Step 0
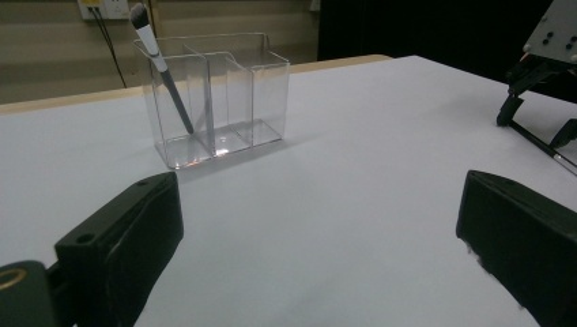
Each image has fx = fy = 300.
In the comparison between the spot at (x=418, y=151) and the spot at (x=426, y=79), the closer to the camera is the spot at (x=418, y=151).
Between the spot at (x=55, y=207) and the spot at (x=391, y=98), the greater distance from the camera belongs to the spot at (x=391, y=98).
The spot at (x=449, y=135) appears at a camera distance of thirty-seven centimetres.
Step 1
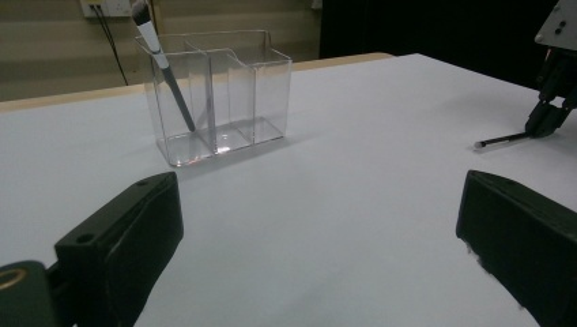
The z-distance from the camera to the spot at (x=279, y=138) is thirty-three centimetres.
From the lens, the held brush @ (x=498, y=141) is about thirty-four centimetres away.
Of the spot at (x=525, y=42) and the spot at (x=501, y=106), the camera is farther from the spot at (x=525, y=42).
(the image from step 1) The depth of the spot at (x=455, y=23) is one hundred ten centimetres.
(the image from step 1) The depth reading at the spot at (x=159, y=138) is twenty-seven centimetres.
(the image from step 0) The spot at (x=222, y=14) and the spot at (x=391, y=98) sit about one hundred thirty-two centimetres from each other.
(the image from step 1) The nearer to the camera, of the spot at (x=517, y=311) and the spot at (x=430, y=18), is the spot at (x=517, y=311).
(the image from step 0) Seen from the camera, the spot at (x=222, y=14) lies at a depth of one hundred forty-nine centimetres.
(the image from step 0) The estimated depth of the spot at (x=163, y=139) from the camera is twenty-five centimetres.
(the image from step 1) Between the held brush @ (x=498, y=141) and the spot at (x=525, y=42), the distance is eighty-four centimetres.
